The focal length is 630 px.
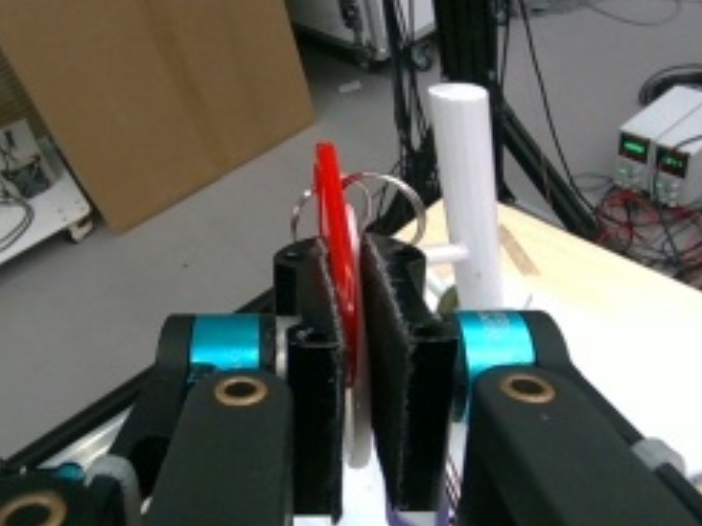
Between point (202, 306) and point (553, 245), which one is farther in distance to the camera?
point (202, 306)

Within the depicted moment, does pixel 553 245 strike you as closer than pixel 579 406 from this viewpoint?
No

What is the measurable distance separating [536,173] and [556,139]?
39.5 cm

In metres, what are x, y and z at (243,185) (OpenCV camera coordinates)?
(-0.315, -0.224, 1.788)

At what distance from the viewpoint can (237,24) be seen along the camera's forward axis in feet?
5.424

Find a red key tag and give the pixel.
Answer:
[329,231]

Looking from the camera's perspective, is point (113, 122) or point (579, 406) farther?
point (113, 122)

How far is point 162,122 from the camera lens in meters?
1.657

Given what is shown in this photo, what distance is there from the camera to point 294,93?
187.1cm

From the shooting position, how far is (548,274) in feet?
1.700

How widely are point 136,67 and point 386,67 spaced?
876mm

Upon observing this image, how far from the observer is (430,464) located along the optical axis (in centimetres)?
8.6

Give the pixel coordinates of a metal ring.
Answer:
(375, 196)

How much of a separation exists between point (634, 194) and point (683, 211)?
102 mm

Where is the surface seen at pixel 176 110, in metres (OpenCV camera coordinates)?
(-0.477, -0.417, 1.668)

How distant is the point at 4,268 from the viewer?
1.742 metres

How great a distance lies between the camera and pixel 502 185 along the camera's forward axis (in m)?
1.486

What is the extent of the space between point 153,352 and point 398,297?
4.551 ft

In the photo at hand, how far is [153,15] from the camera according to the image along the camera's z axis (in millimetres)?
1510
